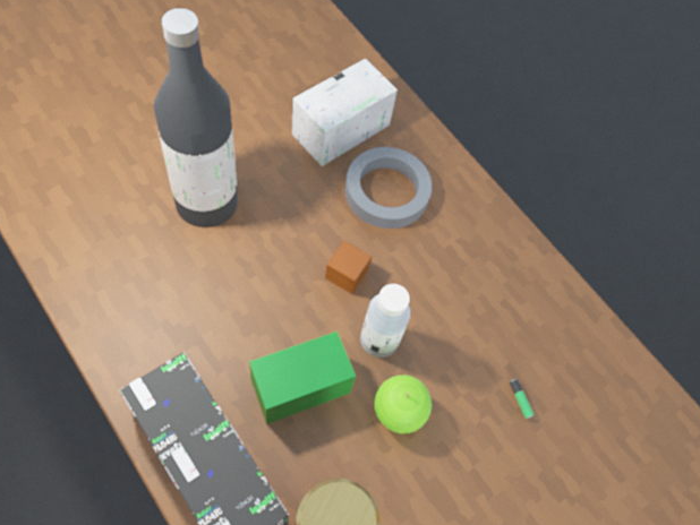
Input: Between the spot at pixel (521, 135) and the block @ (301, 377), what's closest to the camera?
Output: the block @ (301, 377)
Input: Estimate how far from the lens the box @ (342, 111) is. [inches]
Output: approximately 35.2 inches
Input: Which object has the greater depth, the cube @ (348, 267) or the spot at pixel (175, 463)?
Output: the cube @ (348, 267)
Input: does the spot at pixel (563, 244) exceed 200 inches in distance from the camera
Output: no
